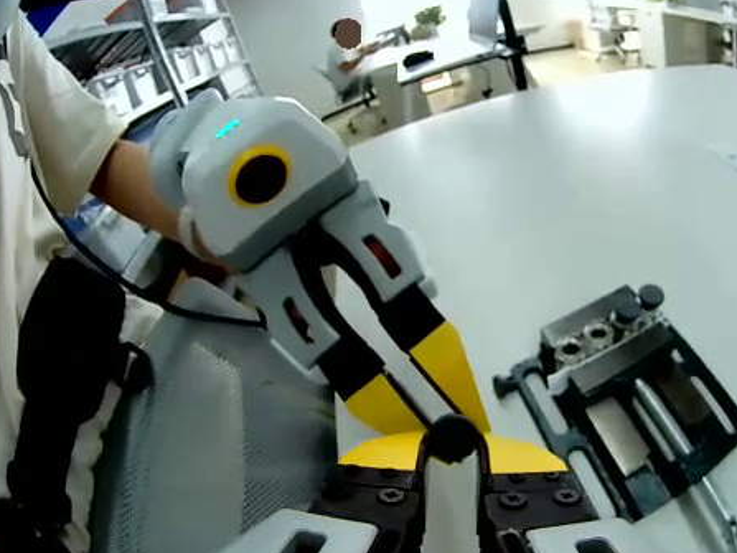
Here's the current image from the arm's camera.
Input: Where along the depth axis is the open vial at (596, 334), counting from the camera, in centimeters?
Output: 19.2 centimeters
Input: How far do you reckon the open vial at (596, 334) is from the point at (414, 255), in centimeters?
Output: 14.1 centimeters
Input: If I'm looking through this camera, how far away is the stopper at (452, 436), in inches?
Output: 4.6 inches
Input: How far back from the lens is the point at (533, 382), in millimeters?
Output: 235 millimeters
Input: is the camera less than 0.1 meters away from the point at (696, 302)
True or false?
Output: false
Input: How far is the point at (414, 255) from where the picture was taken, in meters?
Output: 0.154 meters
